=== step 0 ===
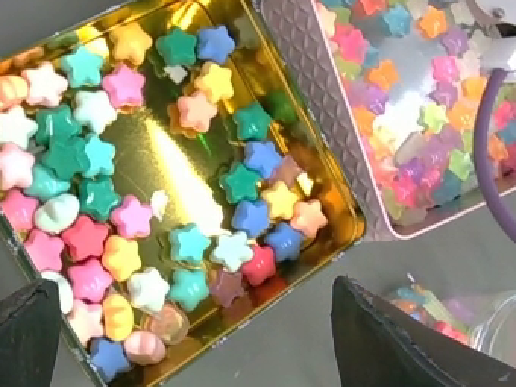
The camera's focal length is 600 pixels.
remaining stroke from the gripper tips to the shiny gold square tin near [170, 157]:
164 millimetres
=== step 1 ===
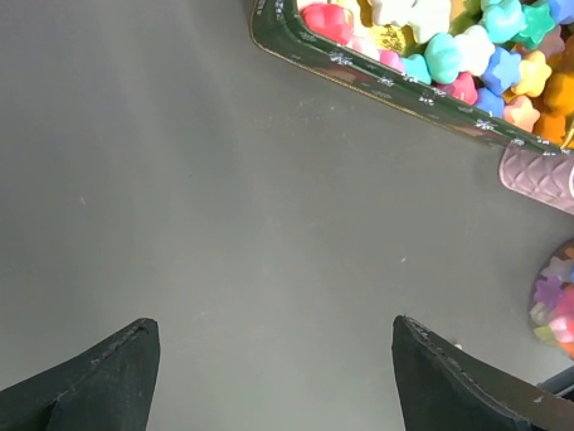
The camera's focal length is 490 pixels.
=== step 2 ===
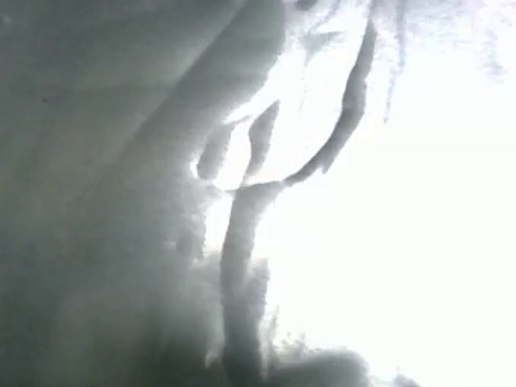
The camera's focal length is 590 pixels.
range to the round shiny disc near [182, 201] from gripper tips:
94 millimetres
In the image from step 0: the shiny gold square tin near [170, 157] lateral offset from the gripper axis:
14 millimetres left
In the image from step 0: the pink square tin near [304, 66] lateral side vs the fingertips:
right
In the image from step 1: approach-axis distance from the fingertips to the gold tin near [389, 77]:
113 millimetres
